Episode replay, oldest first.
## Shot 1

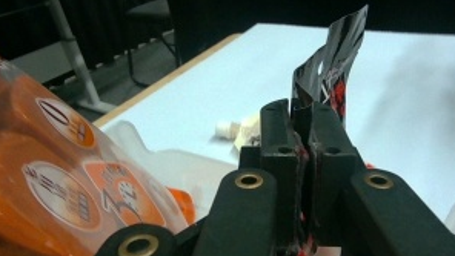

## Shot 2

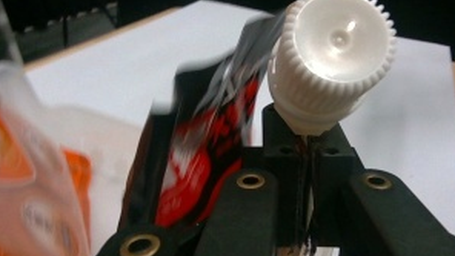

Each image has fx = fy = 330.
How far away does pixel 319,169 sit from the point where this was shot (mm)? 81
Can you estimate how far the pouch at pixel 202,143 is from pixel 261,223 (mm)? 59
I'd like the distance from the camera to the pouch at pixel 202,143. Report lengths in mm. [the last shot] 118
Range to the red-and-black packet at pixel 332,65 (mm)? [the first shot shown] 123
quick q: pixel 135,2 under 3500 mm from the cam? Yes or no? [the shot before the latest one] Yes
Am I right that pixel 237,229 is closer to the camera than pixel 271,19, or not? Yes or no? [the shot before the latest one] Yes
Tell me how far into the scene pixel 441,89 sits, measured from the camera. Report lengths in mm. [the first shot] 409
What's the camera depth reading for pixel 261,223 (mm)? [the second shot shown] 63
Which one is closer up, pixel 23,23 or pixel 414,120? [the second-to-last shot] pixel 414,120
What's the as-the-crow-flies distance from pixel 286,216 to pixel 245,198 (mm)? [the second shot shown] 19
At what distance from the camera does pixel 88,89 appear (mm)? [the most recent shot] 396
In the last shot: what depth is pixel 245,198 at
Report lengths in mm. 70
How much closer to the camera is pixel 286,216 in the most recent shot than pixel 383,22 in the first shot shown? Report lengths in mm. 1037
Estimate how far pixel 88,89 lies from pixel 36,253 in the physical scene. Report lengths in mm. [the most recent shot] 282
